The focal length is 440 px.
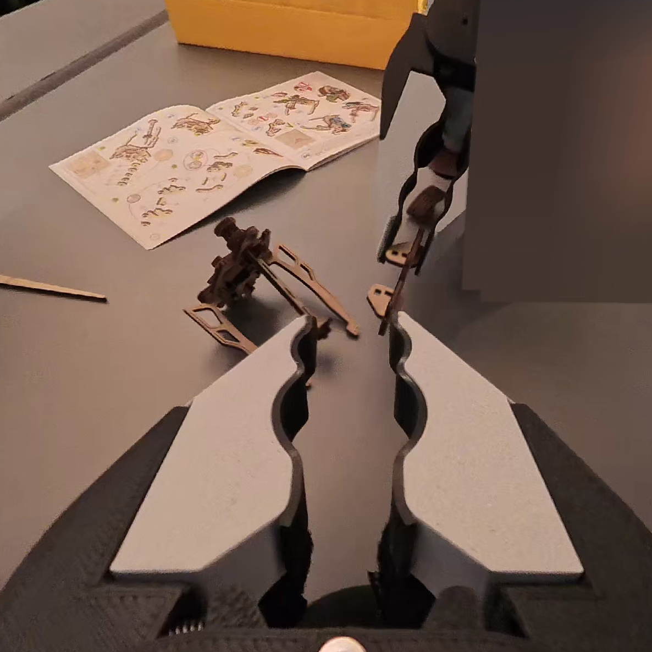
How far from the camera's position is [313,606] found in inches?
6.64

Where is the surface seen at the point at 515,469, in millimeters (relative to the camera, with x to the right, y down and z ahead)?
(34, 26, 75)

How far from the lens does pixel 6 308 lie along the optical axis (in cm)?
27.9

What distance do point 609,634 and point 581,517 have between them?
18 millimetres

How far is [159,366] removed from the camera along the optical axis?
252 millimetres

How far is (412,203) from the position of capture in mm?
359

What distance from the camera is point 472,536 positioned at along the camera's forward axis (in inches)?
2.54

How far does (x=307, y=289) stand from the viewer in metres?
0.295

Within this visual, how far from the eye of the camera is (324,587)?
0.177 meters

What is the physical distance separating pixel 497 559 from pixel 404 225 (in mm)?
317

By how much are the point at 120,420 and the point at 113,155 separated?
253mm

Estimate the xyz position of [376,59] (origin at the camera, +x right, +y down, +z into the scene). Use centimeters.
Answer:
(6.1, -30.2, 52.7)

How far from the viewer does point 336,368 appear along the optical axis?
0.252 metres

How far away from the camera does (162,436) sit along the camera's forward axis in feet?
0.291

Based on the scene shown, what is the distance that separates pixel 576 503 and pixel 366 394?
0.173m

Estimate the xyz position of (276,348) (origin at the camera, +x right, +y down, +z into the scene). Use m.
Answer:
(-0.012, 0.006, 0.116)
